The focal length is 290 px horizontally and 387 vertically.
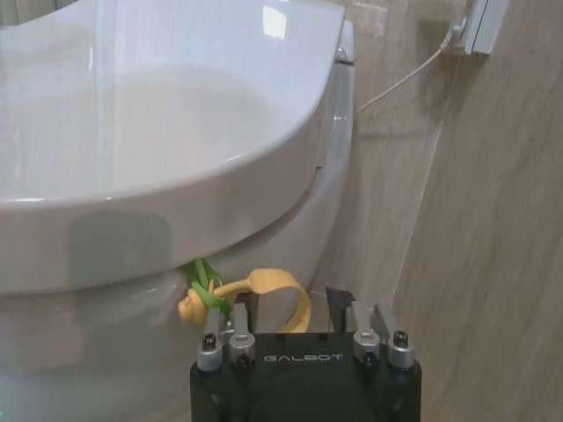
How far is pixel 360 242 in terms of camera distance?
829 mm

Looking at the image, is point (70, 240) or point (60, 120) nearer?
point (70, 240)

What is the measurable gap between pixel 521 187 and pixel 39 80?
596mm

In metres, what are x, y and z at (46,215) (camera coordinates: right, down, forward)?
(-0.106, 0.001, 0.126)

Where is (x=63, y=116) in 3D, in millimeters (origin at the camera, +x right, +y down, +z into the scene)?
(-152, -50, 195)

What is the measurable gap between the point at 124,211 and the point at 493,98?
64.1 cm

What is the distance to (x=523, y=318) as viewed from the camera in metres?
0.38

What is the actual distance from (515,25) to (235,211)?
603 millimetres

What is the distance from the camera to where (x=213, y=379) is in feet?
0.37

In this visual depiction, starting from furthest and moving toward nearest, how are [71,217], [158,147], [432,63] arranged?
[432,63], [158,147], [71,217]

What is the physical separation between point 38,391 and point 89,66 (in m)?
0.21

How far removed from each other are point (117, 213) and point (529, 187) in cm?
51.6

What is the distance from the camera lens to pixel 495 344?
0.43 meters

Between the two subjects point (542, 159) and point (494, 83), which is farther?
point (494, 83)

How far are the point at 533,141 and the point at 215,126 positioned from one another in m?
0.47

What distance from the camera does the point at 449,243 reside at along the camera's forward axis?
24.72 inches

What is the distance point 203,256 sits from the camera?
0.18m

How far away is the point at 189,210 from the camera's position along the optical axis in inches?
6.36

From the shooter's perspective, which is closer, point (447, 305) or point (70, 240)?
point (70, 240)

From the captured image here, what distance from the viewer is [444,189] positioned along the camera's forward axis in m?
0.69

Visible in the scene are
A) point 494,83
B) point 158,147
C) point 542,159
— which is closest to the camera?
point 158,147

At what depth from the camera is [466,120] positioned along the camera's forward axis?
63.1 cm

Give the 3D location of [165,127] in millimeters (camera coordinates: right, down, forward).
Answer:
(-82, -45, 199)
